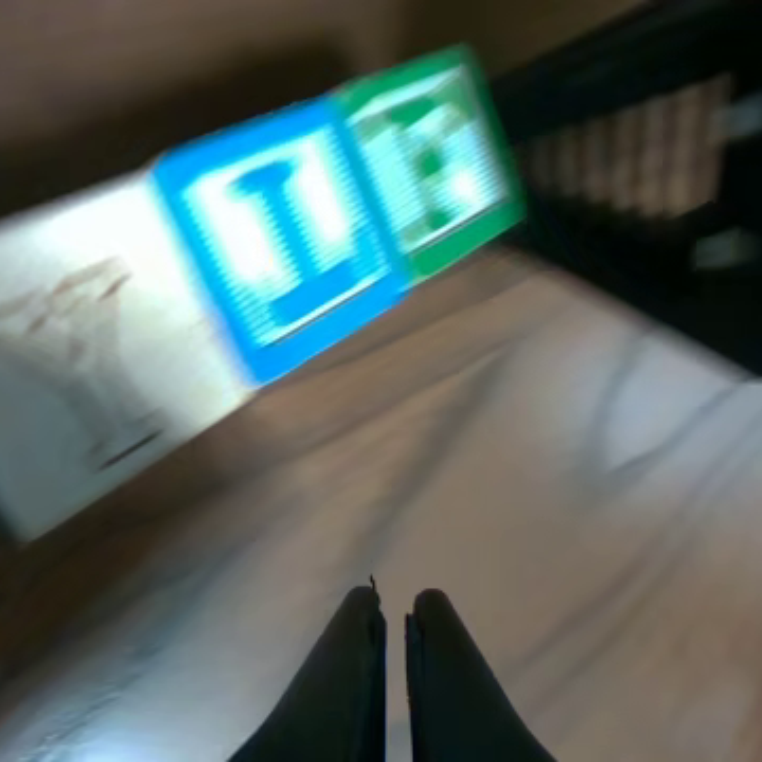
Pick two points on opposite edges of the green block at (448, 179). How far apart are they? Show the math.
Actual size: about 3.1 cm
Opposite edges: (400, 66), (477, 247)
Apparent size = sqrt((477 - 400)^2 + (247 - 66)^2) = 197 px
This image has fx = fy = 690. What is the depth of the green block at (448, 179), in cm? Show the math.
Depth = focal length * actual size / apparent size = 690 * 3.1 / 197 = 10.9 cm
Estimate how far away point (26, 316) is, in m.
0.071
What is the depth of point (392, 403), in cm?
14.2
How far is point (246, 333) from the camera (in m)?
0.088
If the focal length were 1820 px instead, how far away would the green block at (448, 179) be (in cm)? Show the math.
Depth = focal length * actual size / apparent size = 1820 * 3.1 / 197 = 28.6 cm
